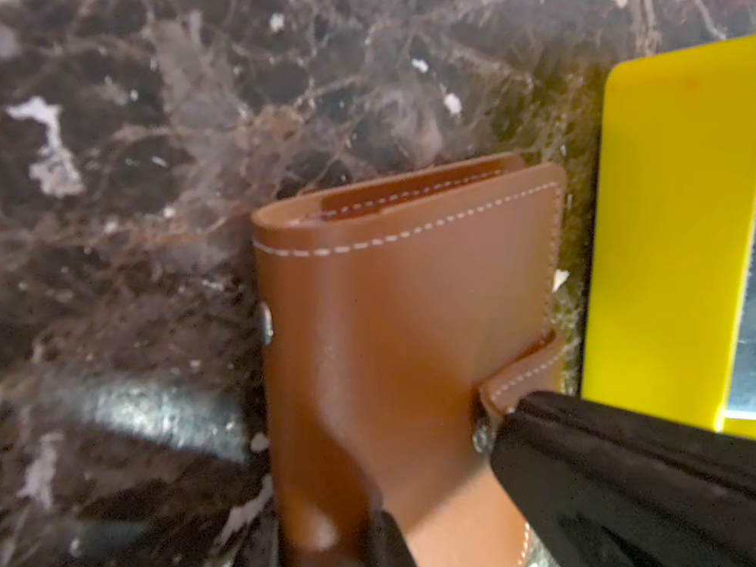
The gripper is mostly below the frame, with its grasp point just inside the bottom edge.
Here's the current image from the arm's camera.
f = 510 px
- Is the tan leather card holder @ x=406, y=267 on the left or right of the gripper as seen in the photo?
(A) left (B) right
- (B)
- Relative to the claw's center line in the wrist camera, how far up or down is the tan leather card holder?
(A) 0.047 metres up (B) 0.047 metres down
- (A)
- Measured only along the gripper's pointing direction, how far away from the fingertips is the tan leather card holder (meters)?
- 0.012 metres.
